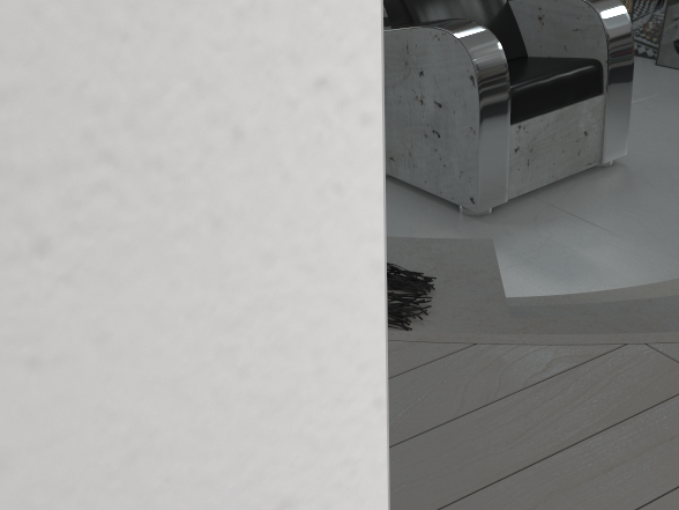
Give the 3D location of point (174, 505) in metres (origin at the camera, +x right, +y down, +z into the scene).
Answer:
(-0.05, 0.08, 0.32)

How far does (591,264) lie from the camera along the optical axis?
10.9ft

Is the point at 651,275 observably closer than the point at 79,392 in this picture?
No

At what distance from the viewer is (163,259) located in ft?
0.93

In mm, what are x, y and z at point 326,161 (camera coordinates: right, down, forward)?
(-4, -28, 303)

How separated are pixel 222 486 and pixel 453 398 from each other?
46.6 inches

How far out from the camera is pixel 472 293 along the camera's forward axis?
6.92 feet

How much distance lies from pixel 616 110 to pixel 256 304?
3.79 meters

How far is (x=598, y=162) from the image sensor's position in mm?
3957

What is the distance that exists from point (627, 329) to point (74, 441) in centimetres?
180

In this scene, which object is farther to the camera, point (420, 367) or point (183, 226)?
point (420, 367)

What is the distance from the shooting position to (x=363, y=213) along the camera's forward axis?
0.32m

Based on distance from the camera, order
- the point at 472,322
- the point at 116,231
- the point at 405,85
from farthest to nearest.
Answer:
the point at 405,85, the point at 472,322, the point at 116,231

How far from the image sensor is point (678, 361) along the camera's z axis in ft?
5.12

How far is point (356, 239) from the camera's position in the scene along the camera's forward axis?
1.05ft

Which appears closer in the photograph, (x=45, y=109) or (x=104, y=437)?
(x=45, y=109)

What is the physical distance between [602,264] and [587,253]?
81 mm

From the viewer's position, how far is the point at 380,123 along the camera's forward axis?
31 cm

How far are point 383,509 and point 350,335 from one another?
0.08m

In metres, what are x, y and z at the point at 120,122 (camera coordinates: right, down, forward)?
(-0.06, -0.03, 0.26)

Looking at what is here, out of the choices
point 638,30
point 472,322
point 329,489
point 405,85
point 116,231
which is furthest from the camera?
point 638,30

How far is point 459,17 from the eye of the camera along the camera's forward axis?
3928 millimetres

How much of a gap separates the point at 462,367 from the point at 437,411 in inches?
4.7
